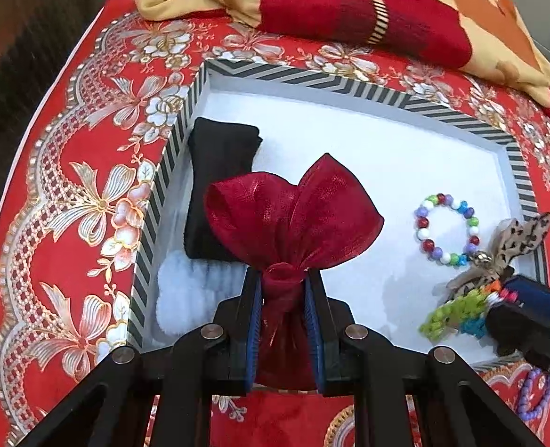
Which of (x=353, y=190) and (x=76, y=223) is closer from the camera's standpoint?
(x=353, y=190)

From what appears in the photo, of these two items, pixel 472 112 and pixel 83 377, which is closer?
pixel 83 377

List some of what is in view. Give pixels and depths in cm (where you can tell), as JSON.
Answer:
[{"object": "red floral tablecloth", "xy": [73, 193], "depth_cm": 19.3}, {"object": "purple bead bracelet", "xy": [532, 391]}, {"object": "leopard bow scrunchie", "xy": [504, 249], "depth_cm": 19.4}, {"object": "striped white tray", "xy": [313, 82], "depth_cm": 22.1}, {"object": "black cloth", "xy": [218, 174]}, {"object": "red organza pouch", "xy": [292, 216], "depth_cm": 11.8}]

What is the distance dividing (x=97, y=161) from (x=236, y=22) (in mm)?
222

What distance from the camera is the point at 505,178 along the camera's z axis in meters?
0.240

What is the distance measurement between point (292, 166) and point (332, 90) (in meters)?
0.079

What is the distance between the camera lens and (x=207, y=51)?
25.7 cm

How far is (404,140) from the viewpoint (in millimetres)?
241

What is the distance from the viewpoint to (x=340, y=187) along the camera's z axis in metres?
0.127

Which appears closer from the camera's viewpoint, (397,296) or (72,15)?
(397,296)

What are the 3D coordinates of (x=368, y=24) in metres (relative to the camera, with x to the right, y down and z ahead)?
(0.102, -0.217, 0.251)

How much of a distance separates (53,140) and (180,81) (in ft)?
0.446

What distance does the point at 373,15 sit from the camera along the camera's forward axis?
9.63 inches

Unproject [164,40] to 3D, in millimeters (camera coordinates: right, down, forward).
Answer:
(-124, -200, 259)

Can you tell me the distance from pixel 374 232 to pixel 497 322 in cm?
7.2

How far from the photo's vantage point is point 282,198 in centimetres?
11.8

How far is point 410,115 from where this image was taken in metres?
0.238

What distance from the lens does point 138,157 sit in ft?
0.687
